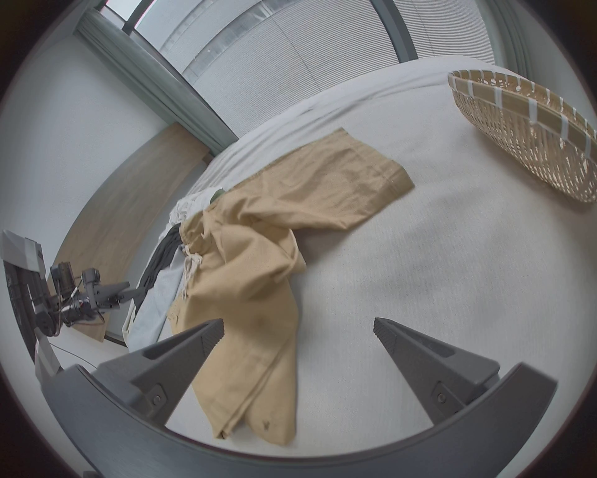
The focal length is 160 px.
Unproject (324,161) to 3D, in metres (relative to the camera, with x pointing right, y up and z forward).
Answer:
(0.041, 0.121, 0.236)

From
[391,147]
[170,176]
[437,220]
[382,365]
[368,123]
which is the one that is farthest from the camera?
[170,176]

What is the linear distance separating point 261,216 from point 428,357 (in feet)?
0.546

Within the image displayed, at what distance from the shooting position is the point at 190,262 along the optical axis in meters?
0.288

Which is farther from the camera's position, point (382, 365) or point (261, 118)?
point (261, 118)

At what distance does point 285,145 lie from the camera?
1.285 feet

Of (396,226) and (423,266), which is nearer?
(423,266)

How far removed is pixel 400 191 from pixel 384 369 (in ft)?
0.516

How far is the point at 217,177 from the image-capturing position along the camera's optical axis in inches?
24.86

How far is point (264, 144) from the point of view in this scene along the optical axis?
516 mm

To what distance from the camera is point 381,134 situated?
213 millimetres

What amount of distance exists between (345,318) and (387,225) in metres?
0.090

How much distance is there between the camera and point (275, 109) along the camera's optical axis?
965 millimetres

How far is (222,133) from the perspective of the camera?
1.049 meters

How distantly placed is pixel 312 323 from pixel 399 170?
174mm

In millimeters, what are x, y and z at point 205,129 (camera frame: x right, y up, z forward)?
(-718, 845, 993)

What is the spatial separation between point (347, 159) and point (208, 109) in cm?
130.1

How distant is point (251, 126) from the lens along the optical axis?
108.1cm

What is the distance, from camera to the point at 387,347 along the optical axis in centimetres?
6.9

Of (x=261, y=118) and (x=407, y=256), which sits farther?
(x=261, y=118)

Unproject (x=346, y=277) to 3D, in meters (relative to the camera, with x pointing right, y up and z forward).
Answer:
(0.043, -0.034, 0.137)

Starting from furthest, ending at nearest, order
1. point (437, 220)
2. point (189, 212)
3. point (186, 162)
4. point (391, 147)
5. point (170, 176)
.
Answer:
point (186, 162)
point (170, 176)
point (189, 212)
point (391, 147)
point (437, 220)

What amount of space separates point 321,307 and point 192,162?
1.367 meters
